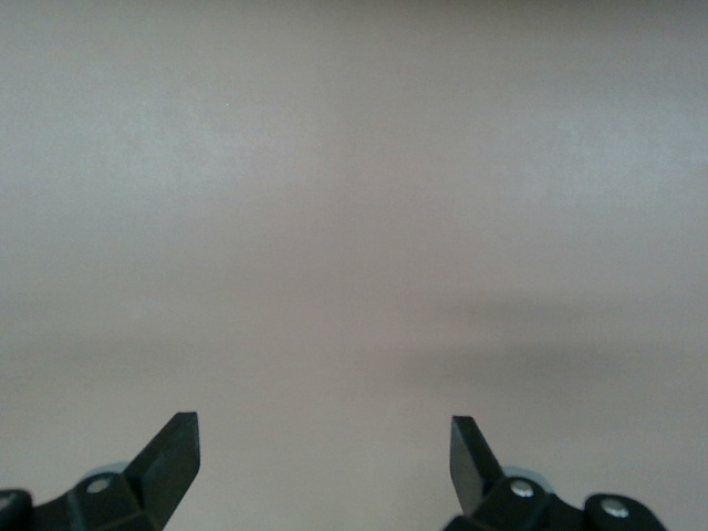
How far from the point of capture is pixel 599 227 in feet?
1.846

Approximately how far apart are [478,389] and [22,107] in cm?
69.9

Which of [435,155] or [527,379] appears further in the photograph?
[527,379]

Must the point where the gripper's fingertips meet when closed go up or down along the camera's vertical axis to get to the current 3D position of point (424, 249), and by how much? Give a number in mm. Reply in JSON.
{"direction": "up", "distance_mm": 83}

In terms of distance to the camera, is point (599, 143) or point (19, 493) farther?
point (599, 143)

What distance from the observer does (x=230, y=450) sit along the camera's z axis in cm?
60.7

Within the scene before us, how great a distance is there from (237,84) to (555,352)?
0.550 meters

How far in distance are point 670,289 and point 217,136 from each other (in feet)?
2.082

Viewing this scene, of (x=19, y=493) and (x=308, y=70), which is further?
(x=308, y=70)

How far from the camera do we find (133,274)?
1.858 feet

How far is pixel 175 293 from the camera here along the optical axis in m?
0.571

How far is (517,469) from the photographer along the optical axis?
61.3 cm

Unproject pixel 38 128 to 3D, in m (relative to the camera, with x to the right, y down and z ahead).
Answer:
(-0.402, -0.175, 0.535)

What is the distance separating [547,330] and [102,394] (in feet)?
2.041

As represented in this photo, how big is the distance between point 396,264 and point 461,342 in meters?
0.141

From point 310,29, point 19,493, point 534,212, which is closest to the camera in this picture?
point 19,493

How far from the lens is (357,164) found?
54.7 centimetres

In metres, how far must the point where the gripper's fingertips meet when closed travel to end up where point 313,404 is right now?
0.456

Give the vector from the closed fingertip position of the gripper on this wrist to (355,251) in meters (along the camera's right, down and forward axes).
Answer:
(0.009, -0.080, 0.402)

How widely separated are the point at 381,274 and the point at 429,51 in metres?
0.287

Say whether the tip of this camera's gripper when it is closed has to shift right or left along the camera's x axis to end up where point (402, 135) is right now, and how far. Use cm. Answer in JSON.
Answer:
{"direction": "right", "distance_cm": 6.8}

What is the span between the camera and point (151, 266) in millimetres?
565

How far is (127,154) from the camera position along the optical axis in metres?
0.542

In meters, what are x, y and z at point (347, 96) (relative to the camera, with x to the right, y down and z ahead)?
(-0.011, -0.213, 0.534)

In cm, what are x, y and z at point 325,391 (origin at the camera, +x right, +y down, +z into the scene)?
(-4.3, 17.2, 59.5)

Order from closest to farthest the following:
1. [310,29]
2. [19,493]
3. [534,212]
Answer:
[19,493]
[310,29]
[534,212]

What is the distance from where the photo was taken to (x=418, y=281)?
1.881 ft
